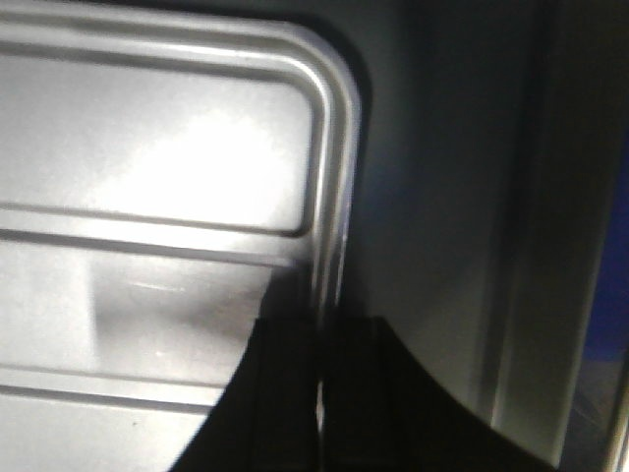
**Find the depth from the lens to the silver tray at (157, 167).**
approximately 11.2 centimeters

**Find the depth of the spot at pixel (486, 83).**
approximately 10.6 centimeters

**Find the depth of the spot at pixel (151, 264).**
approximately 11.7 centimeters

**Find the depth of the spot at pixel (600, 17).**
approximately 9.9 centimeters

